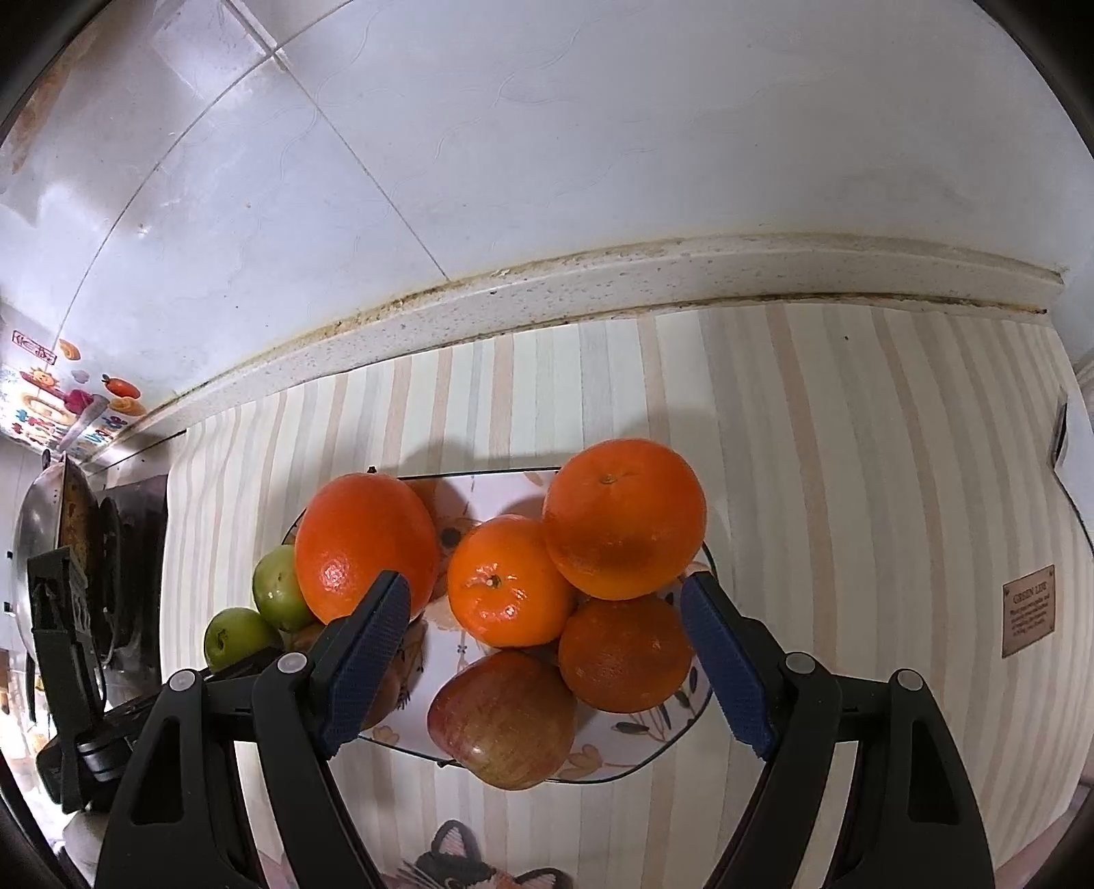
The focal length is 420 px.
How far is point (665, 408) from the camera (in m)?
0.23
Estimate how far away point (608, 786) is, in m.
0.18
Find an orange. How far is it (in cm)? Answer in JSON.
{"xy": [624, 507], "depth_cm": 14.2}
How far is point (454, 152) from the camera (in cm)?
15.6
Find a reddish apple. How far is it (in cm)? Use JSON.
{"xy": [503, 717], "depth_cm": 14.1}
